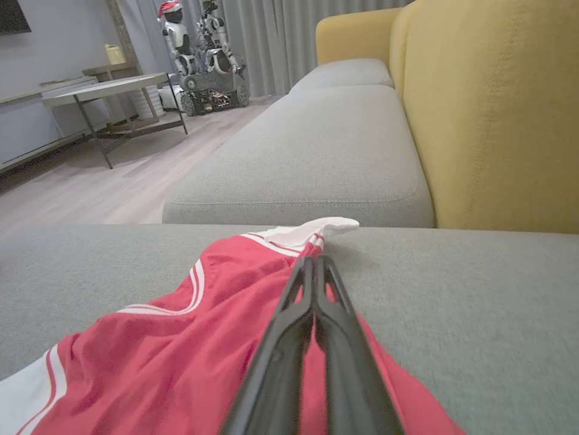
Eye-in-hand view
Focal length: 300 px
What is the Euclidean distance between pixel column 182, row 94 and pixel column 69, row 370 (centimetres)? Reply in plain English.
Between pixel column 182, row 94 and pixel column 69, row 370, the distance is 341.0 cm.
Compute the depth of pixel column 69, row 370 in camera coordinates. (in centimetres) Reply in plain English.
As far as I can tell, pixel column 69, row 370 is 22.1 cm from the camera.
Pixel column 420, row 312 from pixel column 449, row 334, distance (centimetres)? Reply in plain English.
The distance of pixel column 420, row 312 from pixel column 449, row 334 is about 2.8 cm.
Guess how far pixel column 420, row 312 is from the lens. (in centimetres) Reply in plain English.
The distance from the camera to pixel column 420, row 312 comes out to 24.1 cm.
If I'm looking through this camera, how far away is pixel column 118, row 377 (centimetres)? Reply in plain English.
Relative to the camera, pixel column 118, row 377 sits at a depth of 20.9 cm.
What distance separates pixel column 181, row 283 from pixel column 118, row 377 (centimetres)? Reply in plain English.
The straight-line distance between pixel column 181, row 283 and pixel column 118, row 377 is 11.0 cm.
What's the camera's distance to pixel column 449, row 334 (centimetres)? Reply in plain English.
From the lens, pixel column 449, row 334 is about 22.0 cm away.
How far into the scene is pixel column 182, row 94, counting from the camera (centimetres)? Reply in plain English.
As far as I can tell, pixel column 182, row 94 is 321.0 cm from the camera.
